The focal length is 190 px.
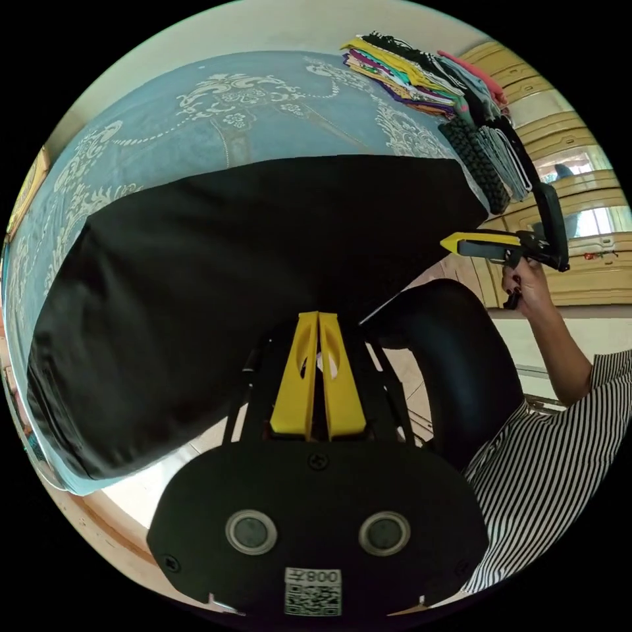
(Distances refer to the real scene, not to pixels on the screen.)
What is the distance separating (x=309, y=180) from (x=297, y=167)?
0.106ft

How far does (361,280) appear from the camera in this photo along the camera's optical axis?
11.47 inches

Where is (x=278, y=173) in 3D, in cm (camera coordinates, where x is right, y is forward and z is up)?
(-6.4, 23.4, 23.6)

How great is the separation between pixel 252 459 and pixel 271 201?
0.970ft

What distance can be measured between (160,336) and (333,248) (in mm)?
284

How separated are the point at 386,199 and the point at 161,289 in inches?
16.14

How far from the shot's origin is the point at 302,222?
25.6cm

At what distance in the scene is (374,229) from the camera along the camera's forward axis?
11.54 inches

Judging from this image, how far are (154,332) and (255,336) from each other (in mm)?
150

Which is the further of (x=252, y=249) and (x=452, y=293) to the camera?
(x=452, y=293)

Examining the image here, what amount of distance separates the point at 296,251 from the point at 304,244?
0.017m

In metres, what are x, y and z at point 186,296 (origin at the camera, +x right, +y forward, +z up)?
(-0.176, 0.208, 0.034)

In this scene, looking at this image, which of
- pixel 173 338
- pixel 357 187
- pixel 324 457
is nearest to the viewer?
pixel 324 457

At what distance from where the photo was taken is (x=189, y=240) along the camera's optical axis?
20.1 cm

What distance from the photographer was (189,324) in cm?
21.1

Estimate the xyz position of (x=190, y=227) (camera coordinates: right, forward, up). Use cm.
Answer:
(-17.7, 19.9, 13.1)

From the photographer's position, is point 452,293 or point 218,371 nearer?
point 218,371

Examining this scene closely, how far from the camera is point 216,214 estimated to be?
21.1 cm

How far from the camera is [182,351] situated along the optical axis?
20.7 centimetres

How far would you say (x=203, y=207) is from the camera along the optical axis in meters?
0.205

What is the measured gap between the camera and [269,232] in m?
0.242

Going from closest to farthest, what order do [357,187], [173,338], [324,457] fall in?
[324,457]
[173,338]
[357,187]

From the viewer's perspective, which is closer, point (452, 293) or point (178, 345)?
point (178, 345)
